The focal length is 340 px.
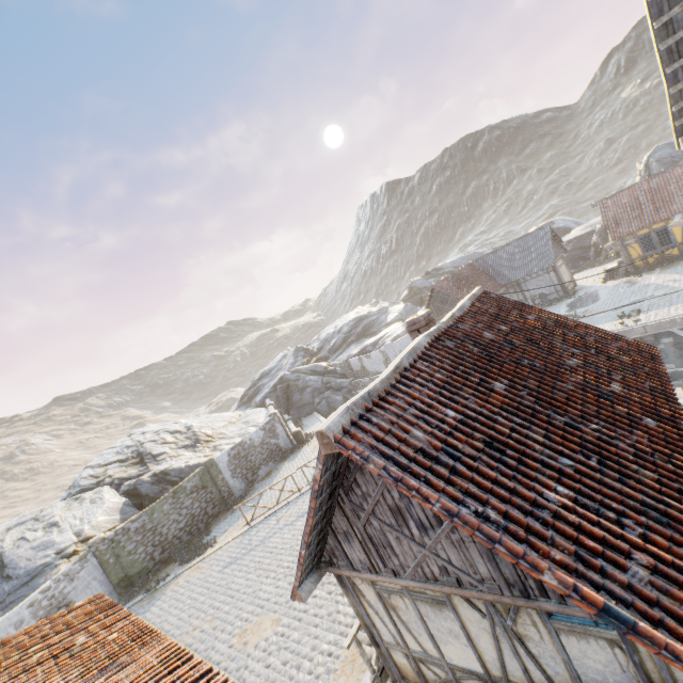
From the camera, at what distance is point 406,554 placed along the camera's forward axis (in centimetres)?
513

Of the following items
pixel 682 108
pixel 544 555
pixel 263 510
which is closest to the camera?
pixel 544 555

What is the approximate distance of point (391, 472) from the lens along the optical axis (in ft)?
12.5

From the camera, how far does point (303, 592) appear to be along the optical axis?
6.18 metres

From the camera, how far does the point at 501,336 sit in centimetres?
739

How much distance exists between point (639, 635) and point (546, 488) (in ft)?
4.55

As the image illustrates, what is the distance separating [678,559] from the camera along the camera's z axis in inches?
137

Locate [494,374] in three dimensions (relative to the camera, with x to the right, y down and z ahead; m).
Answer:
(2.69, 0.57, 6.01)

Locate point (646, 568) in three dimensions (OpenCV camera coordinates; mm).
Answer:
(2971, 2211, 3330)

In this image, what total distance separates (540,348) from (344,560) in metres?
5.72

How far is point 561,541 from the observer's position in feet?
11.1

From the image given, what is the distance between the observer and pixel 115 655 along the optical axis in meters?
6.71

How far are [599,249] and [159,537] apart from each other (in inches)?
1700

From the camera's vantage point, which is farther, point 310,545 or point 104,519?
point 104,519

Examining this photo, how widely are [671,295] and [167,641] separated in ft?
83.6

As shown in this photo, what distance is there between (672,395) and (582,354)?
157 cm

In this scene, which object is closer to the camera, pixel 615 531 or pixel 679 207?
pixel 615 531

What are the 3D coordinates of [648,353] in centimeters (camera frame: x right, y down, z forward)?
(707, 28, 787)

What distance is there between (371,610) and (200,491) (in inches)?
662

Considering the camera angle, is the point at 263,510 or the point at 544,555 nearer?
the point at 544,555

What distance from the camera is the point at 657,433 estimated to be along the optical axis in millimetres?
5273

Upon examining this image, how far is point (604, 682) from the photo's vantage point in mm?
4262

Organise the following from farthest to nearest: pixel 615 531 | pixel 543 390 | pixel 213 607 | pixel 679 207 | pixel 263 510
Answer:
1. pixel 679 207
2. pixel 263 510
3. pixel 213 607
4. pixel 543 390
5. pixel 615 531
